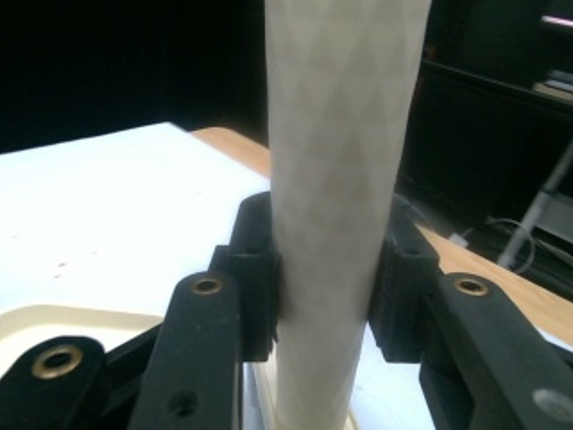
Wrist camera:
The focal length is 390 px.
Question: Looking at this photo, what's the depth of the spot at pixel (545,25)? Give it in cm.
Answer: 127.7 centimetres.

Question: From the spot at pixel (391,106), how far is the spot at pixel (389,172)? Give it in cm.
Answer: 1.3 centimetres.

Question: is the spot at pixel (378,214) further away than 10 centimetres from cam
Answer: No.

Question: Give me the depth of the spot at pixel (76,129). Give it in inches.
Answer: 37.8 inches.

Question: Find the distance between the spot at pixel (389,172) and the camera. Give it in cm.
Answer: 7.1 centimetres.

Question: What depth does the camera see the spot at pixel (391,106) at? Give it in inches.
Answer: 2.5 inches.

